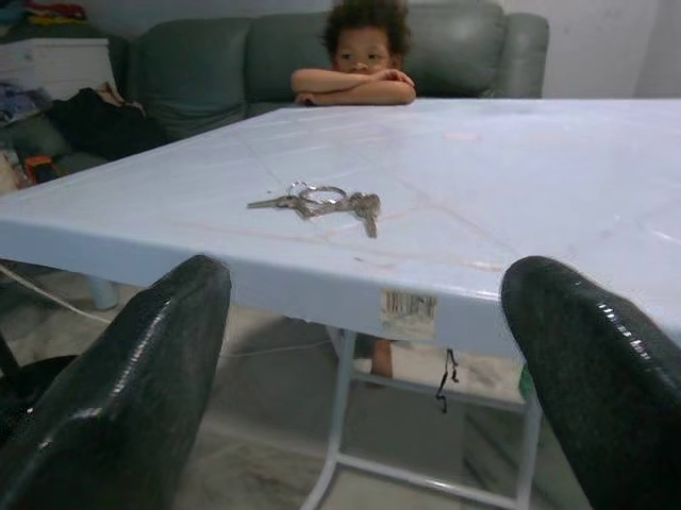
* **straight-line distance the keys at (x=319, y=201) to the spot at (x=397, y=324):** 6 inches
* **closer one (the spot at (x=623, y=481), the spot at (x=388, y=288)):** The spot at (x=623, y=481)
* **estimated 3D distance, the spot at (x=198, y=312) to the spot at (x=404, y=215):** 10 inches
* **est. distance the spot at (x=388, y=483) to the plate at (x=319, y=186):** Not in view
